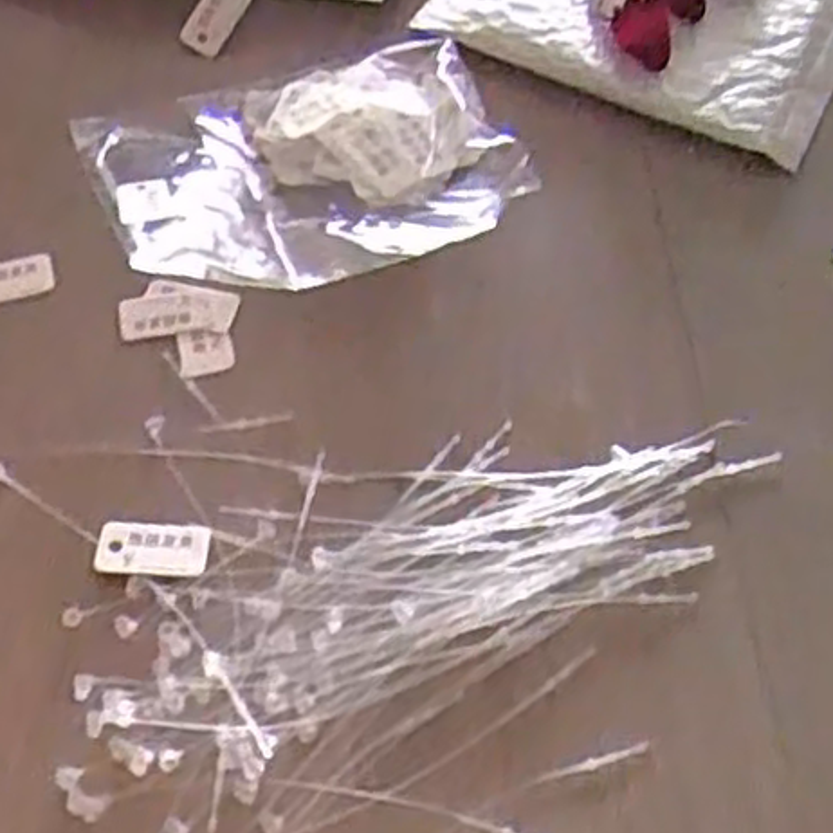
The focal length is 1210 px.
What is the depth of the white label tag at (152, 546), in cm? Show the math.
Endpoints: (95, 547), (209, 553)
True size: about 2.6 cm
Apparent size = sqrt((209 - 95)^2 + (553 - 547)^2) = 114 px
Depth = focal length * true size / apparent size = 1210 * 2.6 / 114 = 27.6 cm
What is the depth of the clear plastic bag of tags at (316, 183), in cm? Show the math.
Endpoints: (120, 244), (523, 143)
True size: about 11.4 cm
Apparent size = sqrt((523 - 120)^2 + (244 - 143)^2) = 415 px
Depth = focal length * true size / apparent size = 1210 * 11.4 / 415 = 33.2 cm
